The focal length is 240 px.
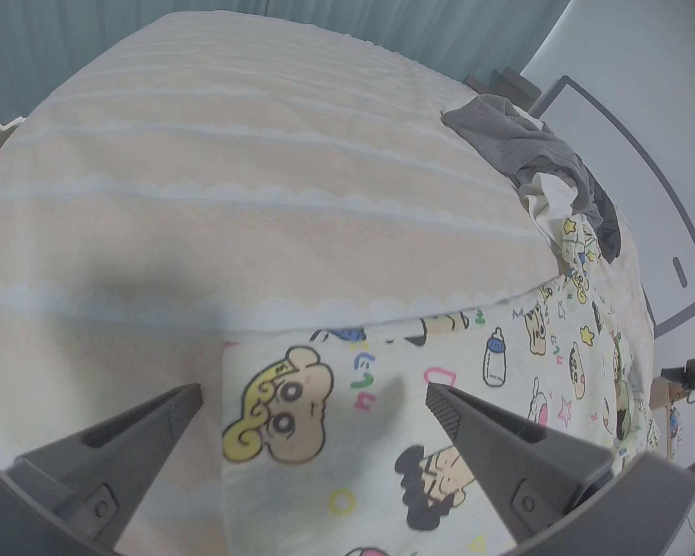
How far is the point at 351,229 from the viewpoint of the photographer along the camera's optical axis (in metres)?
0.148

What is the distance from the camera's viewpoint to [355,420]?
0.310 ft

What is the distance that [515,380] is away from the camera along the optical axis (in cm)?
14.1

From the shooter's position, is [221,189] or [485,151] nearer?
[221,189]

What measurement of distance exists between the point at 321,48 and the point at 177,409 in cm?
62.4

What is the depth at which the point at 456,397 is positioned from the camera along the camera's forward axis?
0.082 metres

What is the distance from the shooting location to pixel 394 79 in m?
0.409

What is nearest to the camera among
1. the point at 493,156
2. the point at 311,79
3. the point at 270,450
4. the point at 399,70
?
the point at 270,450

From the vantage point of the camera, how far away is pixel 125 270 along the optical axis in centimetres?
8.4

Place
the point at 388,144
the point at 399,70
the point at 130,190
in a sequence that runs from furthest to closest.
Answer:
the point at 399,70
the point at 388,144
the point at 130,190

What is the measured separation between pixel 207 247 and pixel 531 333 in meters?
0.234

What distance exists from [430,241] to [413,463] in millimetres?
140

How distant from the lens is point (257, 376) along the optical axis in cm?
8.2

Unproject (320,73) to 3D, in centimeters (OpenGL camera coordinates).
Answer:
(-3.1, 30.4, -28.5)

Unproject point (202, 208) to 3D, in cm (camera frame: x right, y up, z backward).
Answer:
(-8.0, 3.9, -11.5)

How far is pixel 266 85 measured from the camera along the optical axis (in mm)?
212

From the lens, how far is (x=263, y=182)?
140 mm

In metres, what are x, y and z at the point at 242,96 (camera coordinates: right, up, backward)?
(-0.098, 0.180, -0.185)

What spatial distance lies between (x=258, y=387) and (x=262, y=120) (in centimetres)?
20.5

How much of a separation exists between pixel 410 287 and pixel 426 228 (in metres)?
0.060

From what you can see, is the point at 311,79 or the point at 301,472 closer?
the point at 301,472

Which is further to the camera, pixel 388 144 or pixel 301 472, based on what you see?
pixel 388 144

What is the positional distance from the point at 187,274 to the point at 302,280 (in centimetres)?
5.6
